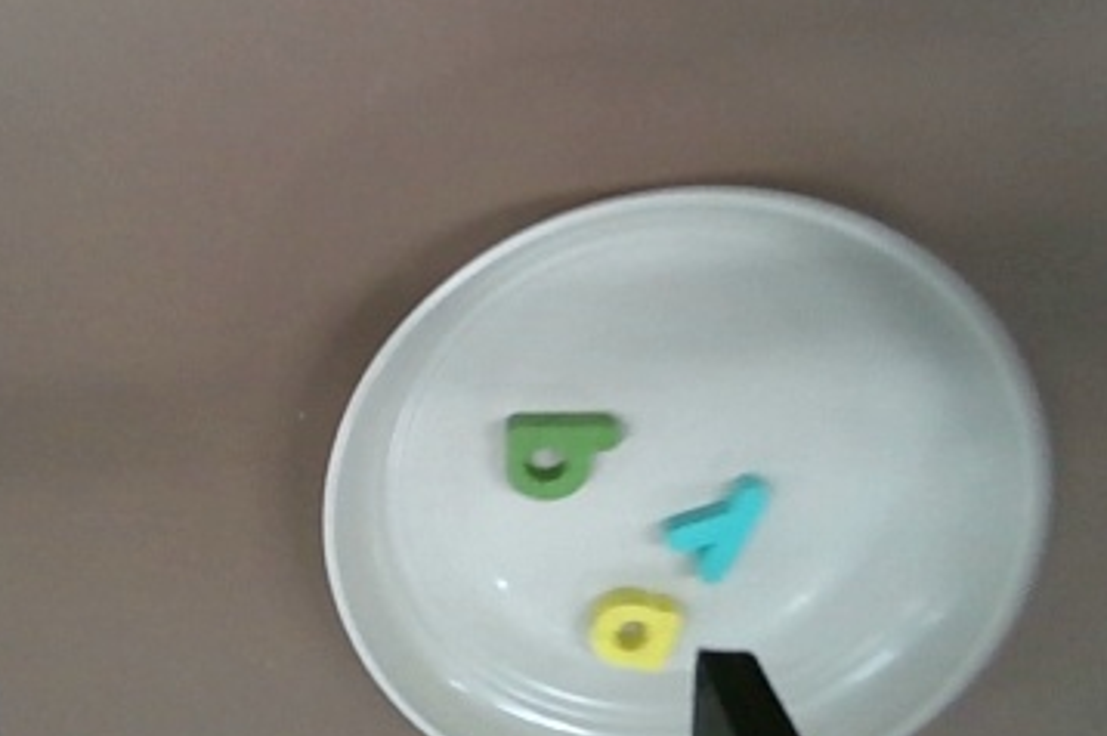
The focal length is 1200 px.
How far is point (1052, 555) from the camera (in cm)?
35.8
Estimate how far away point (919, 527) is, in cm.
34.8
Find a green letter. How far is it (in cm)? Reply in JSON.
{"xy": [558, 456], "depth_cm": 34.6}
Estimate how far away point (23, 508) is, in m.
0.367
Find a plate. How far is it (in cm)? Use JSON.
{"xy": [885, 298], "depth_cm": 32.1}
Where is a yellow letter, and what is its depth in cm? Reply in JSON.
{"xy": [635, 632], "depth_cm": 36.6}
